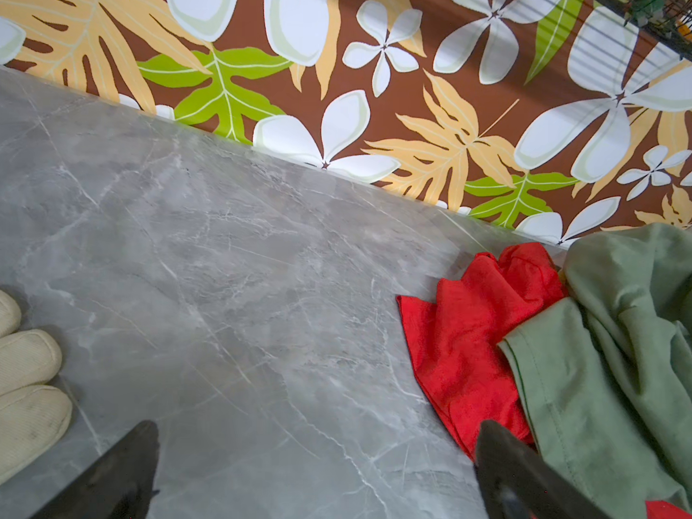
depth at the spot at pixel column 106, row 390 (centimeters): 20
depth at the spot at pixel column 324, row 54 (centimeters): 40
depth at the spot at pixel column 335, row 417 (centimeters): 25
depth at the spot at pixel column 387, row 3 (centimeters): 37
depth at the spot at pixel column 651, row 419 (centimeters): 27
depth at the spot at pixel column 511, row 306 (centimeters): 37
